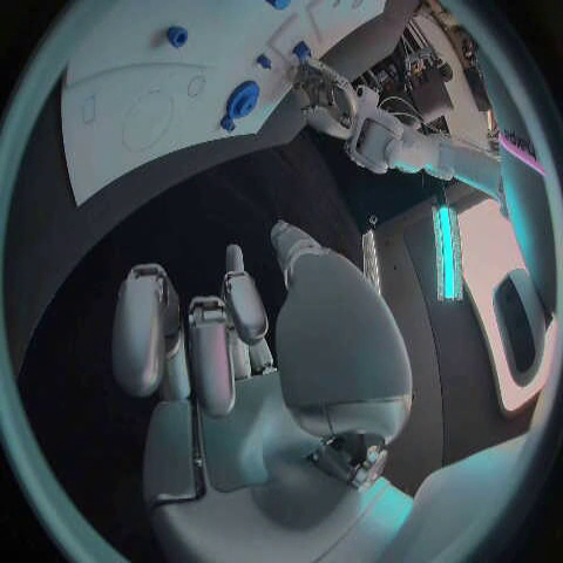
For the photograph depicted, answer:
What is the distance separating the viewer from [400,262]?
198.1 centimetres

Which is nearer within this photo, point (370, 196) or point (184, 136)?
point (184, 136)

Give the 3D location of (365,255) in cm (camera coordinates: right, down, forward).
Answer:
(157.7, -38.0, 260.3)

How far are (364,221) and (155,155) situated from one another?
3303 millimetres

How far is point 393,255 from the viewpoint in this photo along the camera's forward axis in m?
2.137

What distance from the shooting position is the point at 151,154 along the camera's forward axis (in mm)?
139

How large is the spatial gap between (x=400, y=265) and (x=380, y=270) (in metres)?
0.330

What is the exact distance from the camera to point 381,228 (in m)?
2.583

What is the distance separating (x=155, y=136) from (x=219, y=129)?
0.423 feet

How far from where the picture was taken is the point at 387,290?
195.7 cm

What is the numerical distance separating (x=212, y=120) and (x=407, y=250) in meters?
2.770

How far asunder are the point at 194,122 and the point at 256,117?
0.579 ft

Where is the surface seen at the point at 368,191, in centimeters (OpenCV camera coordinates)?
(163.5, -129.5, 241.3)

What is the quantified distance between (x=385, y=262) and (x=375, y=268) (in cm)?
17.5

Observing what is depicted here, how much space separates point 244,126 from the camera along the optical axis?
274 mm

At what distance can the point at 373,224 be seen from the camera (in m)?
2.722

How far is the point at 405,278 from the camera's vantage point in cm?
181.6

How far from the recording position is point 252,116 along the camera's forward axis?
0.865 feet

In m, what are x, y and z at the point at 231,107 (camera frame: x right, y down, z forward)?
(-0.070, -0.211, 0.178)
